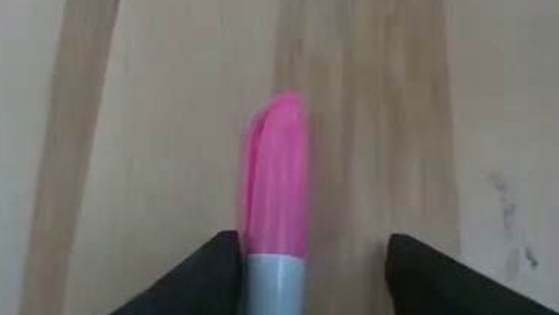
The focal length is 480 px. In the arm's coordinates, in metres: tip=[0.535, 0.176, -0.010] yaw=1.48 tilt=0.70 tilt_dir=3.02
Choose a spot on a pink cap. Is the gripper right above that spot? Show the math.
Pink cap: pixel (276, 187)
Going straight down, the gripper lands at: (312, 247)
Error right in the picture ≈ -0.008 m
Error up in the picture ≈ 0.011 m
Picture right, in the arm's axes = (cos(yaw), sin(yaw)) = (cos(1.48), sin(1.48)) = (0.091, 0.996)
Picture up, in the arm's axes = (-sin(yaw), cos(yaw)) = (-0.996, 0.091)
Move = error right × picture right + error up × picture up = -0.008 × (0.091, 0.996) + 0.011 × (-0.996, 0.091) = (-0.012, -0.007) m
New position = tip + move = (0.535, 0.176) + (-0.012, -0.007) = (0.523, 0.169) m
Distance to move = √((-0.012)² + (-0.007)²) = 0.014 m
Lined up (within 0.02 m)? 0.014 < 0.02, so yes
